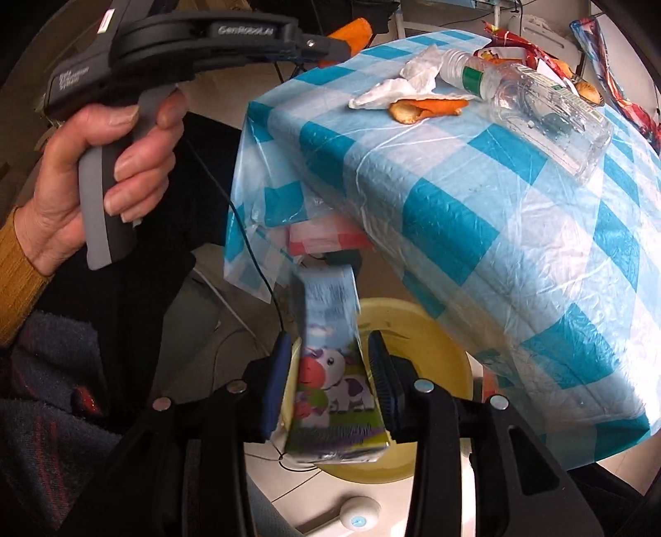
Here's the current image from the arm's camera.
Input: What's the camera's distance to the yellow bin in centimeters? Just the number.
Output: 32.7
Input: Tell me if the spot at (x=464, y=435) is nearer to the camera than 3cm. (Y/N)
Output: N
